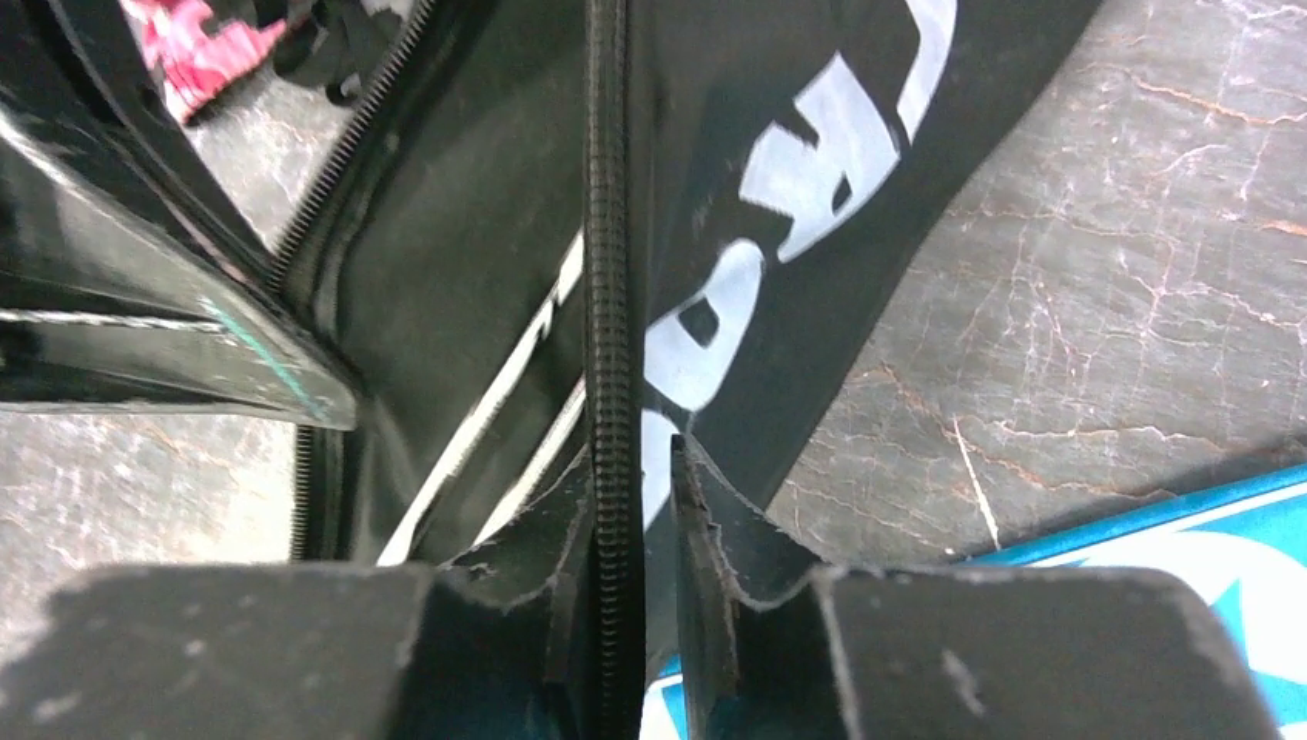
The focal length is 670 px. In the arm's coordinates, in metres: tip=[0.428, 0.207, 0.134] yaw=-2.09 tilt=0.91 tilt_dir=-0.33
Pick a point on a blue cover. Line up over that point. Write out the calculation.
Blue cover: at (1223, 535)
Going straight down, the gripper lands at: (720, 415)
Offset right in the picture ≈ 0.163 m
Offset up in the picture ≈ -0.035 m
Picture right, in the arm's axes = (cos(yaw), sin(yaw)) = (cos(-2.09), sin(-2.09)) = (-0.496, -0.868)
Picture up, in the arm's axes = (-sin(yaw), cos(yaw)) = (0.868, -0.496)
Move = offset right × picture right + offset up × picture up = 0.163 × (-0.496, -0.868) + (-0.035) × (0.868, -0.496) = (-0.111, -0.124) m
Goal = tip + move = (0.428, 0.207) + (-0.111, -0.124) = (0.317, 0.083) m
Distance to move = √((-0.111)² + (-0.124)²) = 0.166 m
Lined up before the move (within 0.02 m)? 0.166 ≥ 0.02, so no
